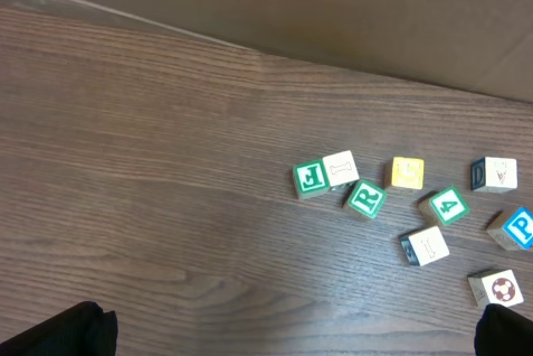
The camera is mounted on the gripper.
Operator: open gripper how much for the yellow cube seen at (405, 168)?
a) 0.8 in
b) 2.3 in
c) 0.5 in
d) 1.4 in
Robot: d
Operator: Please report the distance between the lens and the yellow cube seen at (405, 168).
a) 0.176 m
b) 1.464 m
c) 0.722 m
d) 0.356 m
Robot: d
